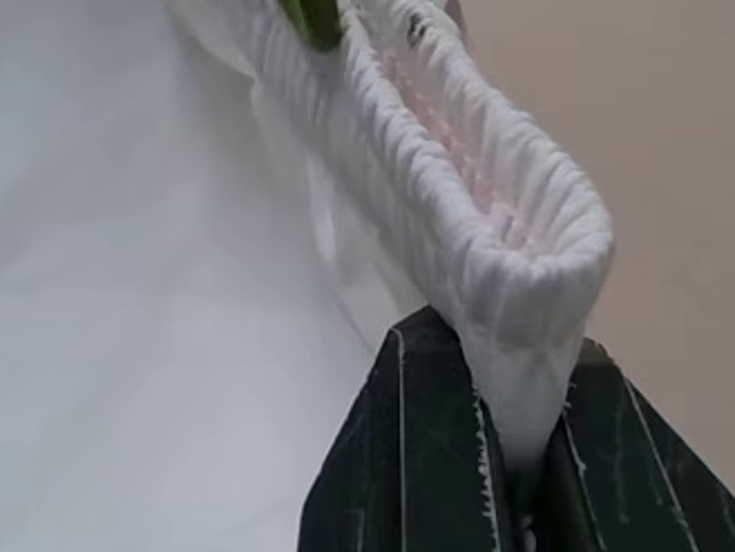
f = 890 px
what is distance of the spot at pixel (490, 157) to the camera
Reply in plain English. About 3.1 inches from the camera.
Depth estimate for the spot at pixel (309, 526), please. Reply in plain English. Roughly 2.5 inches from the viewpoint.
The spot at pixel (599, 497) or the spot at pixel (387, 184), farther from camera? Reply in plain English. The spot at pixel (387, 184) is more distant.
